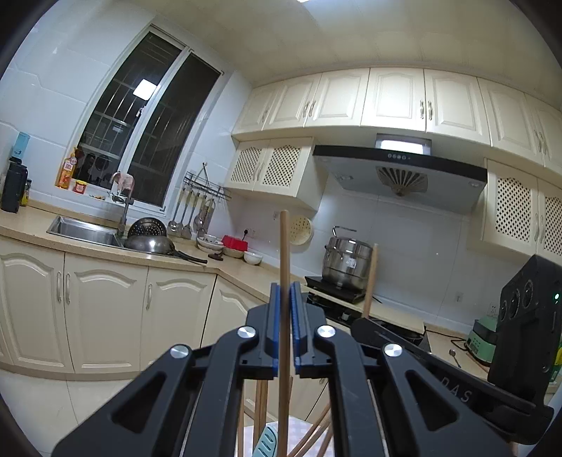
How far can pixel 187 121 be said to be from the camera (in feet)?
4.651

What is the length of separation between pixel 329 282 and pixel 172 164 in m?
1.384

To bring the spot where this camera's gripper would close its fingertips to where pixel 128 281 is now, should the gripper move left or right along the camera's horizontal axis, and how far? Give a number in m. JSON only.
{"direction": "left", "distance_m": 0.705}

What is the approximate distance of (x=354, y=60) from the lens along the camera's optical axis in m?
1.072

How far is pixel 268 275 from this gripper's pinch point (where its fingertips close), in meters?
1.389

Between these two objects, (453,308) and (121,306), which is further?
(453,308)

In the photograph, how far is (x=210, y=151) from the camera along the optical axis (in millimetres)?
1578

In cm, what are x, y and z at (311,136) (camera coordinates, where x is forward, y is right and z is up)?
(131.5, 18.3, 65.2)

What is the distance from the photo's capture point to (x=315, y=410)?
723mm

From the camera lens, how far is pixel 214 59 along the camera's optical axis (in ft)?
4.373

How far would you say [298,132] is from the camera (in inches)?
52.01

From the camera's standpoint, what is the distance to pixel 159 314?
3.088 ft

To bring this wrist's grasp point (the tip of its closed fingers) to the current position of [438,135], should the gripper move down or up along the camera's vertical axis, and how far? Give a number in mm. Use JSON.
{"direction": "up", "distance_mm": 526}

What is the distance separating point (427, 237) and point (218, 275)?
4.176 ft

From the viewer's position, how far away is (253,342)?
7.4 cm

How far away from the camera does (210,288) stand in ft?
3.873

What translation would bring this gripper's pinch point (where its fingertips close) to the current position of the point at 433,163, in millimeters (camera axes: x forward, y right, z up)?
(592, 638, 337)

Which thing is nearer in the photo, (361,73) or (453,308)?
(453,308)

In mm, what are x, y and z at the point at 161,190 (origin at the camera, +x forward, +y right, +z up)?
(1426, -920, 336)

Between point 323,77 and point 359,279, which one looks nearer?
point 359,279

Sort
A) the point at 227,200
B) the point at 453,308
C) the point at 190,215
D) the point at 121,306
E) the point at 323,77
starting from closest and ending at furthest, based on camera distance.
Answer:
the point at 121,306 < the point at 453,308 < the point at 323,77 < the point at 190,215 < the point at 227,200

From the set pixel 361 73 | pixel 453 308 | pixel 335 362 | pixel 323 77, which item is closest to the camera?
pixel 335 362

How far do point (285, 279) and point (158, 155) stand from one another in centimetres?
163.4

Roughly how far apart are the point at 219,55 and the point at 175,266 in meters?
1.761

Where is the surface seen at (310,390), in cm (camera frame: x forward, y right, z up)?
(76.3, 12.0, -67.7)

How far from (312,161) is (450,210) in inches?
37.59

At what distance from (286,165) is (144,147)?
1.037 metres
